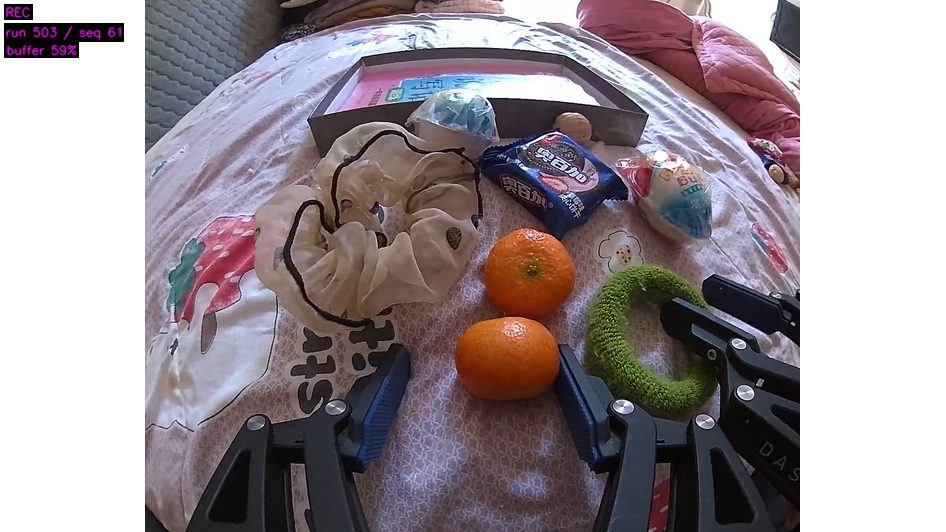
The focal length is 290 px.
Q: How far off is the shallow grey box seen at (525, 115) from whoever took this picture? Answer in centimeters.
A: Approx. 20.7 cm.
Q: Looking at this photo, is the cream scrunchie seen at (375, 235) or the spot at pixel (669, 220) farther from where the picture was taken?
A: The spot at pixel (669, 220).
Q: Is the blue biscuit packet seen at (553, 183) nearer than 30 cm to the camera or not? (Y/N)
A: Y.
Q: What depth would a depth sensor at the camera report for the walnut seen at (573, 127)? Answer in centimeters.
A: Approx. 19.5 cm.
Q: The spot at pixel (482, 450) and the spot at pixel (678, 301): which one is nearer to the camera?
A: The spot at pixel (482, 450).
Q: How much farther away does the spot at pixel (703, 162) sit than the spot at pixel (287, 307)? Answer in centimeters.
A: Approx. 15.8 cm.
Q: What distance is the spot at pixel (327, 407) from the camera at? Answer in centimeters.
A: Approx. 7.3 cm.
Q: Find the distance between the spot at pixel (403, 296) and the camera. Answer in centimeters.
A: Approx. 10.0 cm.
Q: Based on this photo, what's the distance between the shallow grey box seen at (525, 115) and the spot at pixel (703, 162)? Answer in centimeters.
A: Approx. 21.6 cm.
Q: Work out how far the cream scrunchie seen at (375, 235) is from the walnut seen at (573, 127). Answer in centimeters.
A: Approx. 17.2 cm.
